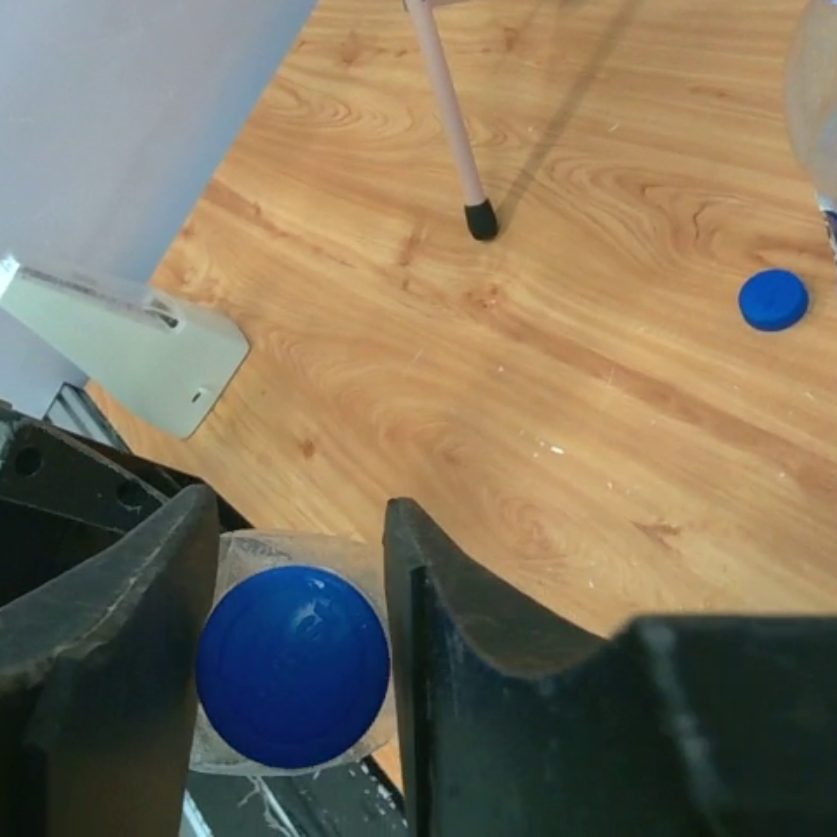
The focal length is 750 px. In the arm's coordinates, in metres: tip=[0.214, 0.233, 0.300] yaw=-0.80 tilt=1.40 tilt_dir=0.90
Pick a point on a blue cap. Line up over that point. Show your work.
Blue cap: at (292, 646)
Where the gripper would land: (699, 669)
Error right in the image ≈ 0.020 m, ignoring height (the point only appears left of the landing spot because of the viewpoint)
Error up in the image ≈ -0.034 m, ignoring height (the point only appears above the landing spot because of the viewpoint)
Image right, in the arm's axes = (cos(yaw), sin(yaw)) = (cos(-0.80), sin(-0.80)) = (0.697, -0.717)
Image up, in the arm's axes = (-sin(yaw), cos(yaw)) = (0.717, 0.697)
Move = error right * image right + error up * image up = 0.020 * (0.697, -0.717) + (-0.034) * (0.717, 0.697) = (-0.010, -0.038) m
New position = tip + move = (0.214, 0.233) + (-0.010, -0.038) = (0.204, 0.195) m
Distance to move = sqrt((-0.010)^2 + (-0.038)^2) = 0.039 m
Lined up to begin with (within 0.02 m)? 0.039 >= 0.02, so no
